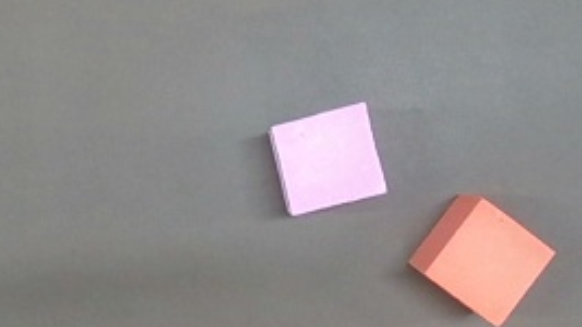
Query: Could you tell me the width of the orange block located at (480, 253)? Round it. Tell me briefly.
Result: I'd put it at 3 inches.
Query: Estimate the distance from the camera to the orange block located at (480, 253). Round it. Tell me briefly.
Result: The depth is 21 inches.
